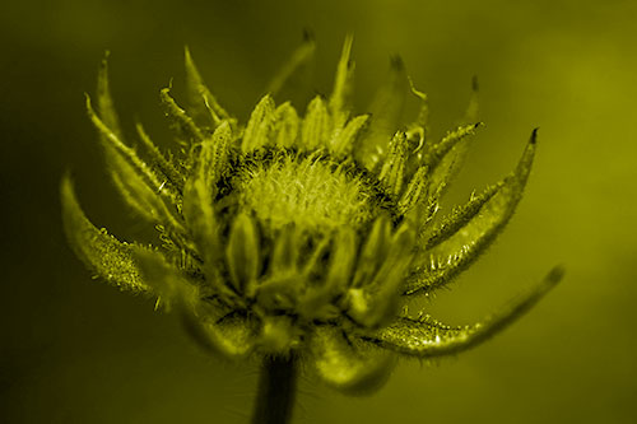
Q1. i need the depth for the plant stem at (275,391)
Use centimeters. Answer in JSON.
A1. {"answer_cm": 11.9}

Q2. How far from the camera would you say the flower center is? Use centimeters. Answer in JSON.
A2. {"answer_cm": 12.5}

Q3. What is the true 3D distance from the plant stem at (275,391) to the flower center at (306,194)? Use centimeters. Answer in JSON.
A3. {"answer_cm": 1.8}

